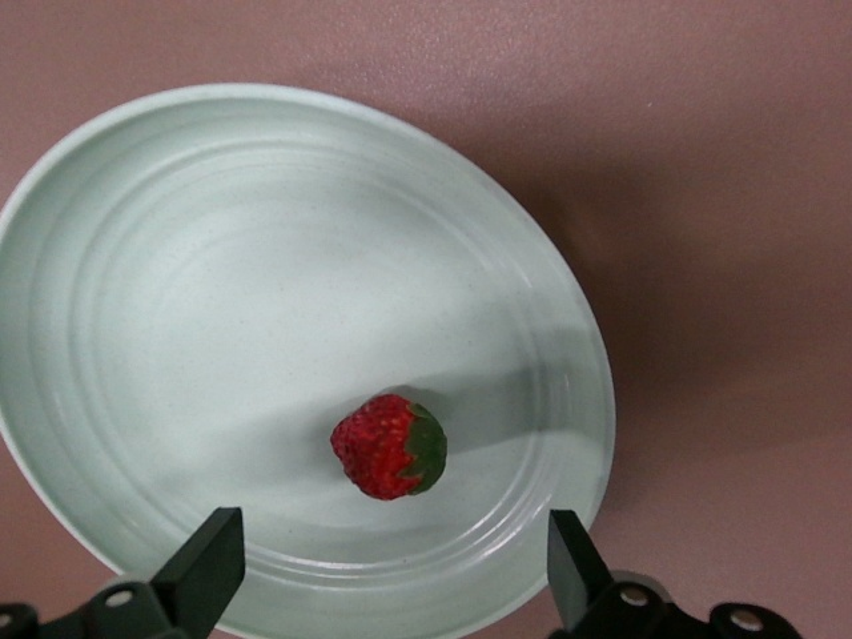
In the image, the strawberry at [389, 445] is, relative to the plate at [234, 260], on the right.
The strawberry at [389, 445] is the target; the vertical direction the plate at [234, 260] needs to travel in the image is down.
